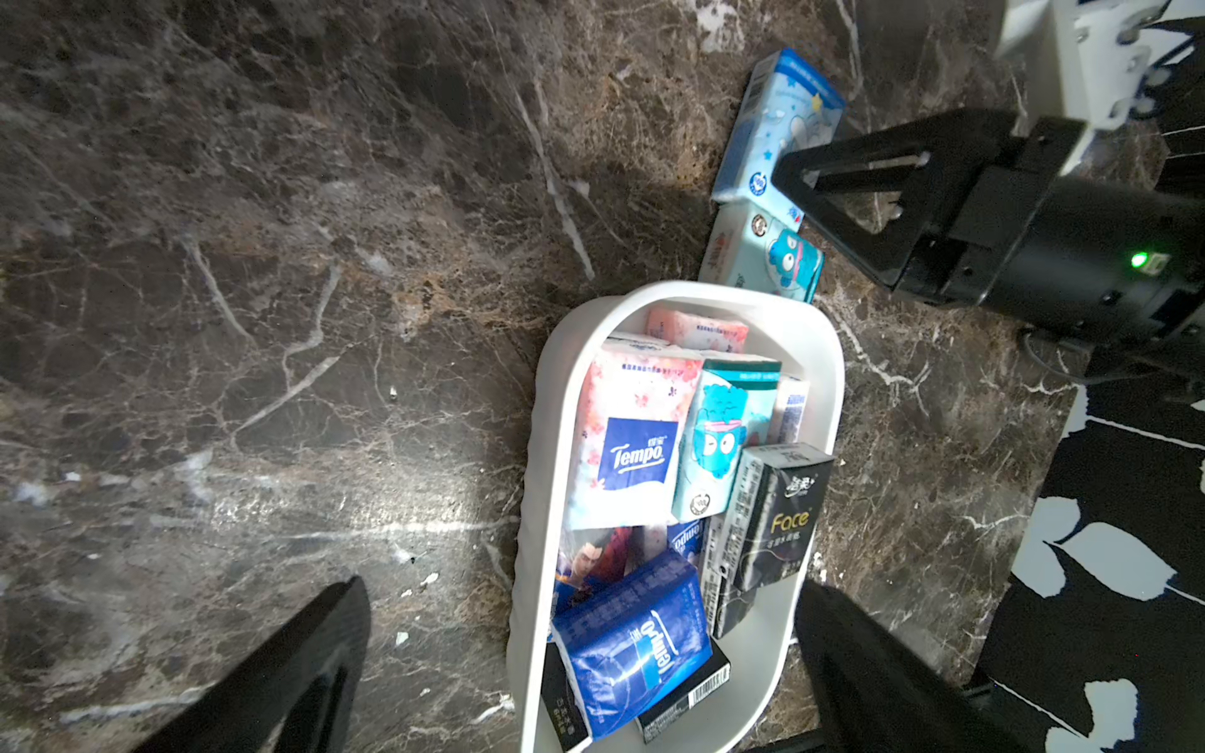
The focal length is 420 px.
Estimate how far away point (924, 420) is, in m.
0.40
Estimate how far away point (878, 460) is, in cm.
37.6
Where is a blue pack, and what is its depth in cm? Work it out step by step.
Position in the image: (633, 641)
Endpoints: (571, 682), (702, 602)
Size in pixels = √((702 − 571)² + (682 − 602)²) = 153 px
Actual size ≈ 7.0 cm
Depth = focal length × actual size / size in pixels = 420 × 7.0 / 153 = 19.2 cm
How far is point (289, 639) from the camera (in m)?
0.08
